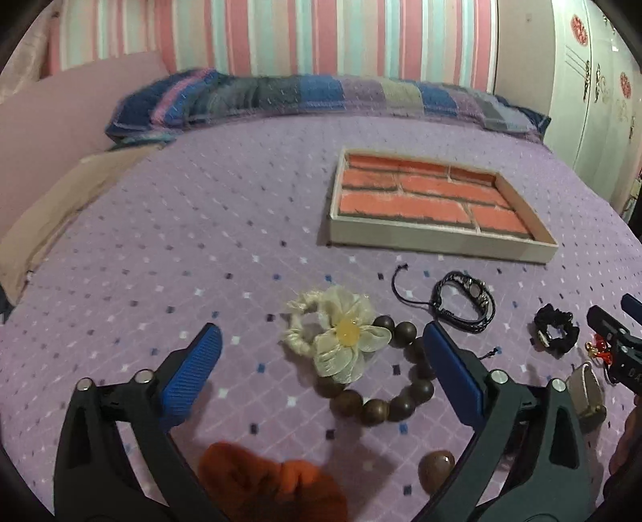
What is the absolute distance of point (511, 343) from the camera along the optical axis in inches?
7.09

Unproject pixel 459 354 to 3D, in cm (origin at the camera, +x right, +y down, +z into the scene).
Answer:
(5.3, 3.8, 7.9)

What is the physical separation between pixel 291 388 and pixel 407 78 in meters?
1.728

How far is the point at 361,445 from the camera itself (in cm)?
13.4

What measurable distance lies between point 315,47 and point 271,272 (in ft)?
5.048

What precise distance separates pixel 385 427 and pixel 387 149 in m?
0.548

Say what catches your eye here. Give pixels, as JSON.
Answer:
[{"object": "bead bracelet", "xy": [376, 411]}]

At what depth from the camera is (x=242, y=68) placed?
3.870ft

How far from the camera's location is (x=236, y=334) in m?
0.204

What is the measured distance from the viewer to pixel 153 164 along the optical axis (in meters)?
0.556

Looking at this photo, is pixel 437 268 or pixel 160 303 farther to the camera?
pixel 437 268

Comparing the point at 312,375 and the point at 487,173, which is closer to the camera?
the point at 312,375

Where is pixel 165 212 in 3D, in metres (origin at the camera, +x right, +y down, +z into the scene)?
(-0.267, -0.076, 0.362)

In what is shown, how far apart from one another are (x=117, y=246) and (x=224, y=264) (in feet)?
0.713

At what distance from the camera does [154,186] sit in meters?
0.443

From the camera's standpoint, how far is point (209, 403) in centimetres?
15.4

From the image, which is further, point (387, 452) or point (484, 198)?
point (484, 198)

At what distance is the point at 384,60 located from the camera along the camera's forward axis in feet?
3.770
